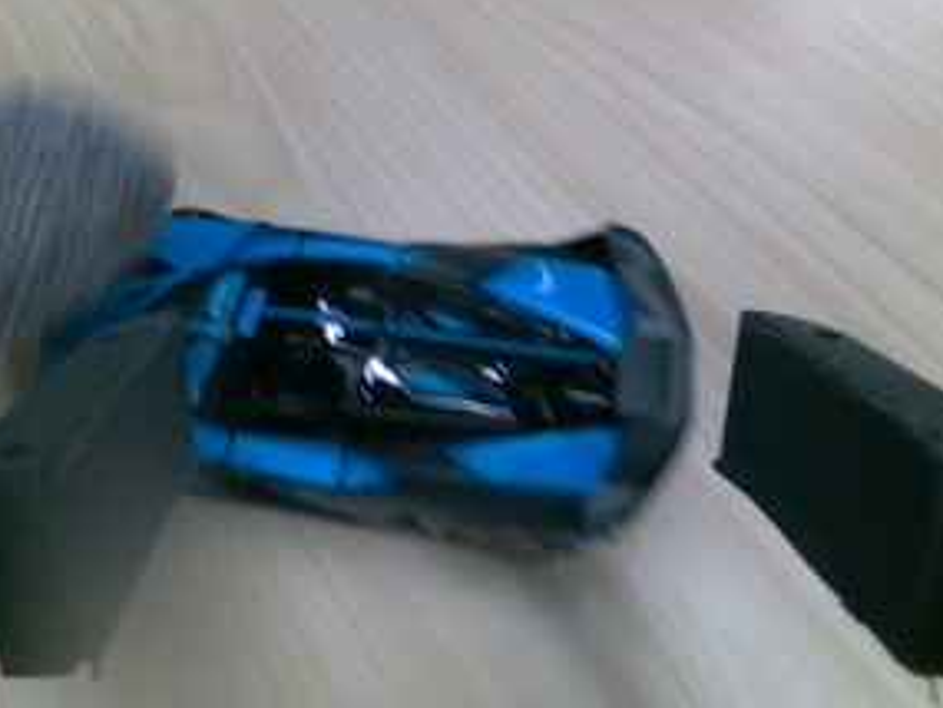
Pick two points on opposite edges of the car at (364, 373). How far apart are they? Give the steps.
True size ≈ 6.3 cm
Edges: (359, 521), (370, 240)
Size in pixels = sqrt((370 - 359)^2 + (521 - 240)^2) = 281 px
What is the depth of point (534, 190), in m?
0.207
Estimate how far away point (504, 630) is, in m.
0.148
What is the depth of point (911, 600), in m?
0.070
